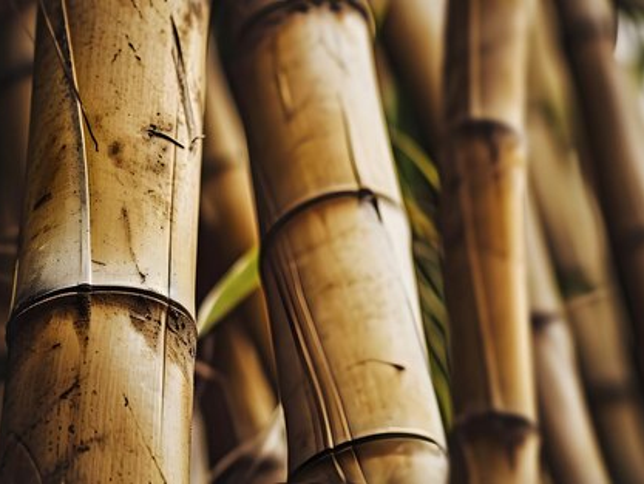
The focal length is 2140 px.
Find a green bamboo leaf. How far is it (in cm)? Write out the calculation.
Position in the image: (229, 291)
Edges: (198, 334), (257, 246)
Apparent size = sqrt((257 - 198)^2 + (334 - 246)^2) = 106 px
Physical size: about 6.5 cm
Depth = focal length * physical size / apparent size = 2140 * 6.5 / 106 = 131.2 cm
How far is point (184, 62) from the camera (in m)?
1.110
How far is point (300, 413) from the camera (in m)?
1.128
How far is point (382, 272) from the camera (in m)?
1.153
